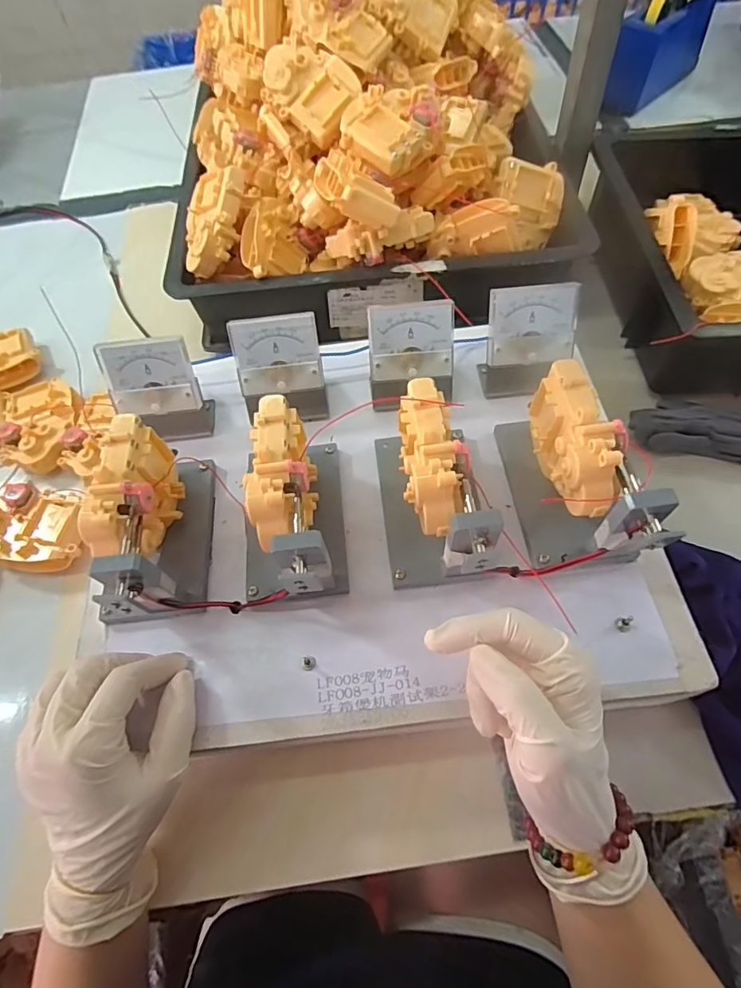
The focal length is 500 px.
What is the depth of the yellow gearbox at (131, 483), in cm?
32.3
